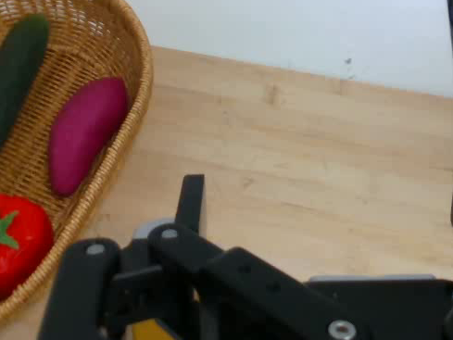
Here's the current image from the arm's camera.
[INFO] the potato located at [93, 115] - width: 4.8cm.
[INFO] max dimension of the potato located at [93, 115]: 10.9cm.
